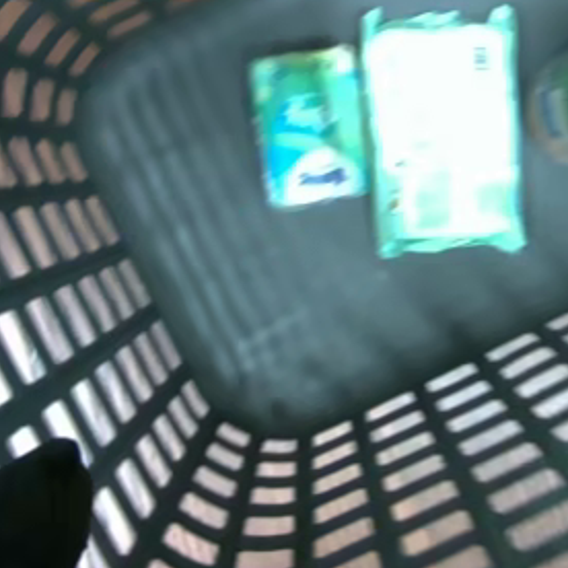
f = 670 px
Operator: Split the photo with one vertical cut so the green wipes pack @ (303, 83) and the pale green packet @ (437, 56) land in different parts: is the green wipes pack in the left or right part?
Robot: Left.
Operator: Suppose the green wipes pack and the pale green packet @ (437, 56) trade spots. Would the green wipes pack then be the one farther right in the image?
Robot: Yes.
